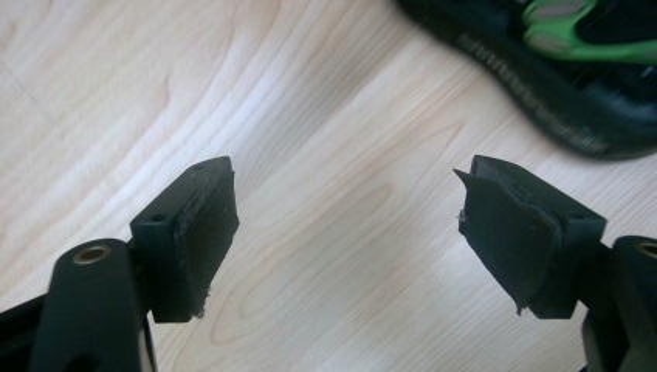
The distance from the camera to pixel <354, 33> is 183 millimeters.
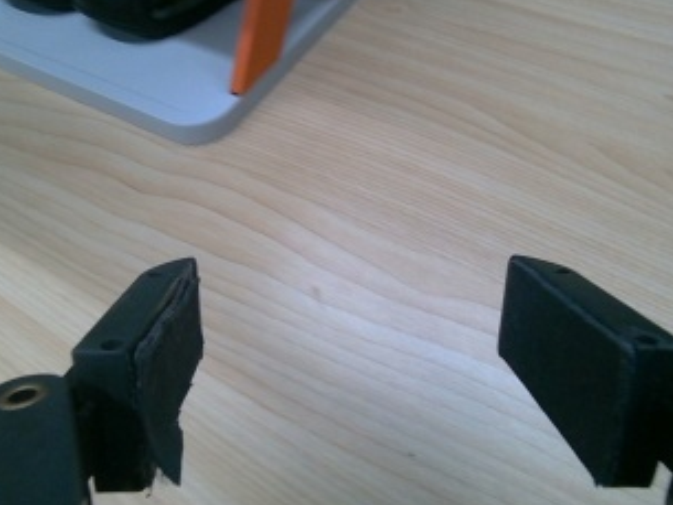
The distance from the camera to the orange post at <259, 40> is 226 millimeters.
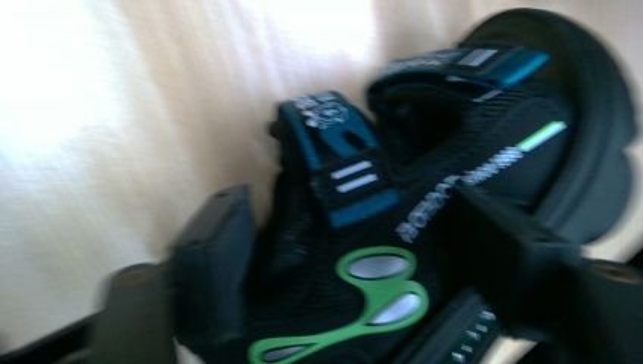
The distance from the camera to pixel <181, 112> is 116 millimeters.
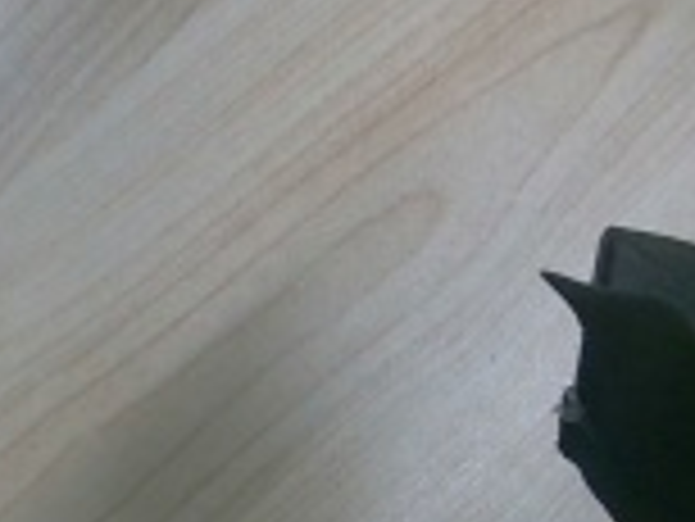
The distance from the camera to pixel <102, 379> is 149 millimeters.
